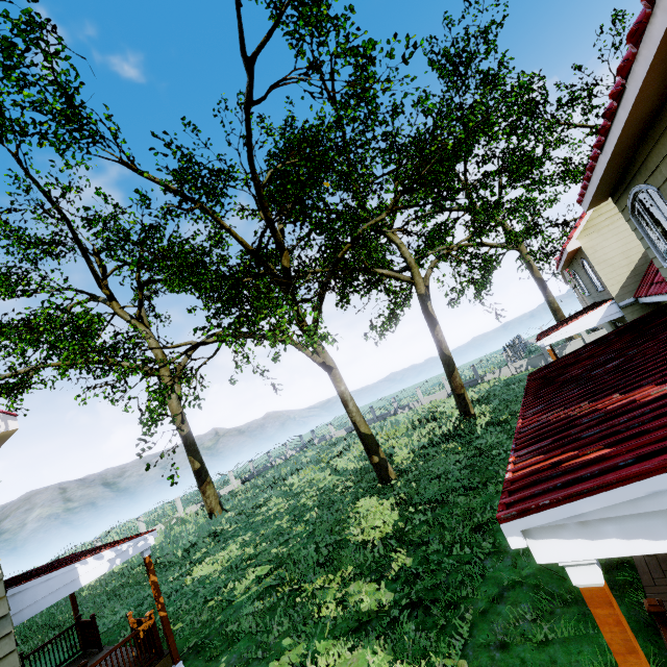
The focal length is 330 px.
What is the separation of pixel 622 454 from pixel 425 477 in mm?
12822

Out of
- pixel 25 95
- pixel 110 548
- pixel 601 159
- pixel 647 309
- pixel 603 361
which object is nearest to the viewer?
pixel 603 361

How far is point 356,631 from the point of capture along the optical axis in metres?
6.70

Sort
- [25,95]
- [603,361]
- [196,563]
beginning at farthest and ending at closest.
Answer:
[196,563] > [25,95] > [603,361]

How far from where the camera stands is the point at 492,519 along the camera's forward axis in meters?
8.57

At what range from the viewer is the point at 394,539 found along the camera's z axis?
9781 mm

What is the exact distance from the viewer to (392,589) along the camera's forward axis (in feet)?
24.7

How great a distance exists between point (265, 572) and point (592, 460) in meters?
12.6

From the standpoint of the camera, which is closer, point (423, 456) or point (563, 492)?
point (563, 492)

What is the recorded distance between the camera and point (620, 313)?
527 inches

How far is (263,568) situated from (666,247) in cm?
1465

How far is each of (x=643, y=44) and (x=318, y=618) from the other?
425 inches

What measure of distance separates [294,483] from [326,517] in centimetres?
1074

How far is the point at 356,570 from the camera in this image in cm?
893

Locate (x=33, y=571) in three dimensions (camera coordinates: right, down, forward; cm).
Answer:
(-814, 647, 906)

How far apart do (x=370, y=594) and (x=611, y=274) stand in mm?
14488

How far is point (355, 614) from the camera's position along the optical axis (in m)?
7.10

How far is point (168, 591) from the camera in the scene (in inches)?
535

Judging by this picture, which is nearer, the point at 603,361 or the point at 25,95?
the point at 603,361

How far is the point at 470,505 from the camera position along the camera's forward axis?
964cm

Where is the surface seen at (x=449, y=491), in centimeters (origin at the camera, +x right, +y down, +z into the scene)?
(394, 536, 1132)

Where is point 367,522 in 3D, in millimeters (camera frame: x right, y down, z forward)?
(1186, 6625, 11680)

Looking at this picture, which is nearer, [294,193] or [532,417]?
[532,417]
